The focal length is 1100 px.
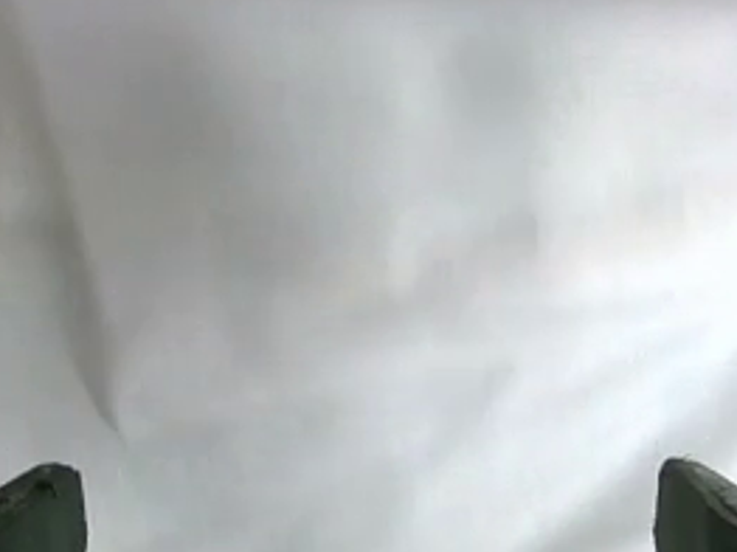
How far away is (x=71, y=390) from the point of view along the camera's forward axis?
190mm

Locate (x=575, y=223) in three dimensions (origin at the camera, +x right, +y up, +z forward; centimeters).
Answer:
(3.5, 0.9, 18.6)

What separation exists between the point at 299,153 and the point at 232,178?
0.038 ft

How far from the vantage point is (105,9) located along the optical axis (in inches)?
6.42

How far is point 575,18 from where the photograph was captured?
0.17 meters

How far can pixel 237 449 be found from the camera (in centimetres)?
20.1

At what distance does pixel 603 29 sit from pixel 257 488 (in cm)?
10.2

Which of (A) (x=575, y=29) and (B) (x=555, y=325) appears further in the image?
(B) (x=555, y=325)

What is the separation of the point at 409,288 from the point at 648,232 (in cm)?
4.2

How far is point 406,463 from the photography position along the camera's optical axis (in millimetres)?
208

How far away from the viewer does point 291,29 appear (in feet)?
0.55

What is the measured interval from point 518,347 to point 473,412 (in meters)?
0.02

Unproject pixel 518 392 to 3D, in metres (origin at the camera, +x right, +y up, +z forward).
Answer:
(0.028, -0.022, 0.203)

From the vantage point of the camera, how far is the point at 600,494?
0.22 meters

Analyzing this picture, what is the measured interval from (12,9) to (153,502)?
0.09 m

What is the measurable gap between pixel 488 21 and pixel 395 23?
0.56 inches

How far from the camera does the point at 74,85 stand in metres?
0.17

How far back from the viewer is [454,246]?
186 mm

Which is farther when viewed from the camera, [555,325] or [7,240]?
[555,325]

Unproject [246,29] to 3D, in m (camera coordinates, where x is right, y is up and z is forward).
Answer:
(-0.018, 0.036, 0.166)
